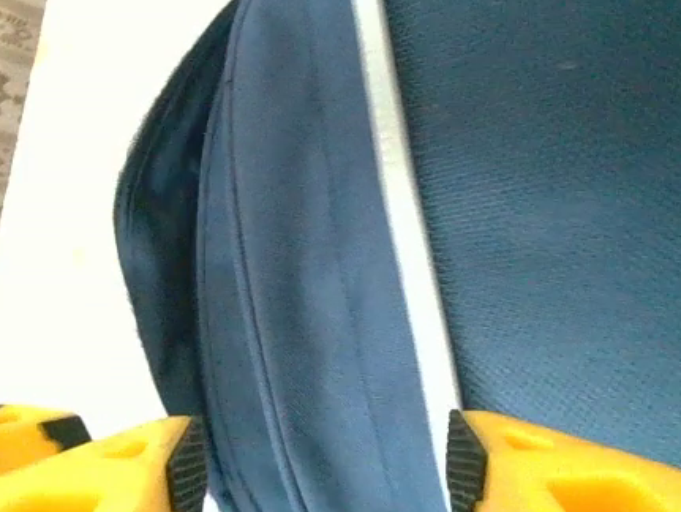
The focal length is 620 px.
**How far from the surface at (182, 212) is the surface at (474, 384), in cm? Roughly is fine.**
13 centimetres.

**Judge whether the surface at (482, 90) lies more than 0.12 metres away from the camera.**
Yes.

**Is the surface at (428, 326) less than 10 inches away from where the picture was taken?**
Yes.

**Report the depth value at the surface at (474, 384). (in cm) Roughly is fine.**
18 centimetres.

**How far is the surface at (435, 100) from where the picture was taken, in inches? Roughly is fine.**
8 inches.

